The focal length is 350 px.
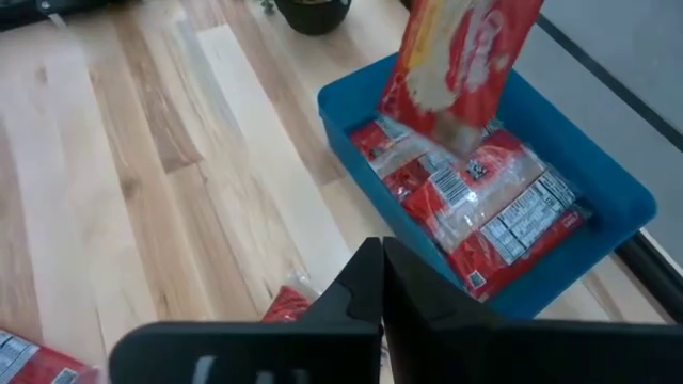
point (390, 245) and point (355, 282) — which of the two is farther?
point (390, 245)

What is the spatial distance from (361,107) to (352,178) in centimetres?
7.4

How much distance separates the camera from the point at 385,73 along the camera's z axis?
35.3 cm

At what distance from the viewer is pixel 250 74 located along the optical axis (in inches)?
16.36

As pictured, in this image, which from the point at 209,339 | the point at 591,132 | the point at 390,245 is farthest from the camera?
the point at 591,132

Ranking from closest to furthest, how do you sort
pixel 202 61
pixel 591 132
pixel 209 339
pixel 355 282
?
pixel 209 339 < pixel 355 282 < pixel 202 61 < pixel 591 132

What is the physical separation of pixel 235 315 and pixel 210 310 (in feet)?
0.07

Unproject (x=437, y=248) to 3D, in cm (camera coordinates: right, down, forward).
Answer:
(7.4, 4.3, 27.6)

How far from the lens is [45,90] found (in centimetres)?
39.7

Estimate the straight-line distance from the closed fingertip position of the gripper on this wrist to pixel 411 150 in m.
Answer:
0.23

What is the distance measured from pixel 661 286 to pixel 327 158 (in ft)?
1.08

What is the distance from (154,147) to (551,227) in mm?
400

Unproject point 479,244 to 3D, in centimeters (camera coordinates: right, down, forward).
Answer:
(11.1, 4.2, 28.3)

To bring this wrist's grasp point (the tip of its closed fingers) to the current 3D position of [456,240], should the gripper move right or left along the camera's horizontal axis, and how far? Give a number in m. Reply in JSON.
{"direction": "right", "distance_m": 0.080}

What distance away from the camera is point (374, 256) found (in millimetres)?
89

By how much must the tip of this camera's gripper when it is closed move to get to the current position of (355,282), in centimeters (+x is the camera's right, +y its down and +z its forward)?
(-0.8, 0.0, -3.6)

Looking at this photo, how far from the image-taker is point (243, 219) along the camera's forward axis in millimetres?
334

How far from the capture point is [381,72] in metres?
0.35

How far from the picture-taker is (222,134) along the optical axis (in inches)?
14.80

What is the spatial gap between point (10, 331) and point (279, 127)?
29.6 cm

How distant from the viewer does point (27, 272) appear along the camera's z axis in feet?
1.01

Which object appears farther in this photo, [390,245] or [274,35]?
[274,35]

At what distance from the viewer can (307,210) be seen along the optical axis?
1.115 feet

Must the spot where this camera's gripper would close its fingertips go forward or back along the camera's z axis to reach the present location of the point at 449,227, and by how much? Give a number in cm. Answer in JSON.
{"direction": "forward", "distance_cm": 17.5}

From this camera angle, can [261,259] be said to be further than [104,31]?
No

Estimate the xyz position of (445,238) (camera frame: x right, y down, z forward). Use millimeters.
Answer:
(82, 36, 278)

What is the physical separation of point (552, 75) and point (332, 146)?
167.1 centimetres
